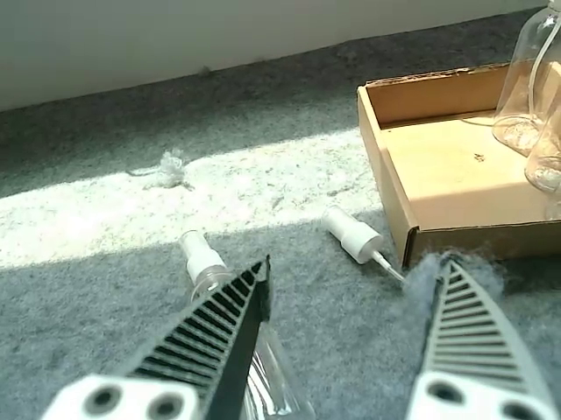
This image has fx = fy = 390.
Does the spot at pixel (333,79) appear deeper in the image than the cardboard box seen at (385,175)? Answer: yes
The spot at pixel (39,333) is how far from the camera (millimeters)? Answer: 257
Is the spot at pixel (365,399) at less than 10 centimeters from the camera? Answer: no
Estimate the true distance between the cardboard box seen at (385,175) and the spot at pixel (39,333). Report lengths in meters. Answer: 0.248
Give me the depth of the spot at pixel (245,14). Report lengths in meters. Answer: 0.414
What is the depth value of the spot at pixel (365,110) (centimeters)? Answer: 30.5
